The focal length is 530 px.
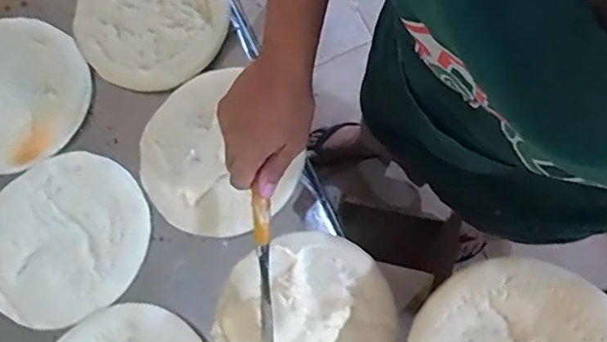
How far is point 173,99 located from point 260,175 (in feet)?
0.727

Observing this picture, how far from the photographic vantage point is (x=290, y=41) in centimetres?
47.1

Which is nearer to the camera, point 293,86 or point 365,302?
point 293,86

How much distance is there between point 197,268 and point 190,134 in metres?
0.159

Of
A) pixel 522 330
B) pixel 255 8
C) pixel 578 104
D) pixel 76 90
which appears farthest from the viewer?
pixel 255 8

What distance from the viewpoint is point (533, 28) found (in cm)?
22.7

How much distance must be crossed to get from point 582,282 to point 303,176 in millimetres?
321

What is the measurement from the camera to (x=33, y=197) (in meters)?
0.676

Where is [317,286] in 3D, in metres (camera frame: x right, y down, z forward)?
(0.018, 0.126, 0.583)

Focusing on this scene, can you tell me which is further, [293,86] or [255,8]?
[255,8]

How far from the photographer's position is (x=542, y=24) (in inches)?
8.80

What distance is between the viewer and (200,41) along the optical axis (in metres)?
0.688

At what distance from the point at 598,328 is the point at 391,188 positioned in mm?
949

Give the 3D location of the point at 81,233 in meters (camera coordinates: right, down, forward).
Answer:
(-0.256, 0.072, 0.655)

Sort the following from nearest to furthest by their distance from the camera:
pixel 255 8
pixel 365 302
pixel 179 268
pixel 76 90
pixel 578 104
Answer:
pixel 578 104 < pixel 365 302 < pixel 179 268 < pixel 76 90 < pixel 255 8

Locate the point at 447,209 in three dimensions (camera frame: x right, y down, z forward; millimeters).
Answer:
(366, 96, 1305)

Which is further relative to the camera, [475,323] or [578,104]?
[475,323]

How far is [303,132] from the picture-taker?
0.497 meters

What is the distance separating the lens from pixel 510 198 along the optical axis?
62.1 cm

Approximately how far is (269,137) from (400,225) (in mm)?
749

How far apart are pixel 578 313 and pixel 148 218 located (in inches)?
18.74

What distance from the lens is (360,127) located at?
1349 millimetres

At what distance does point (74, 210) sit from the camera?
2.169ft
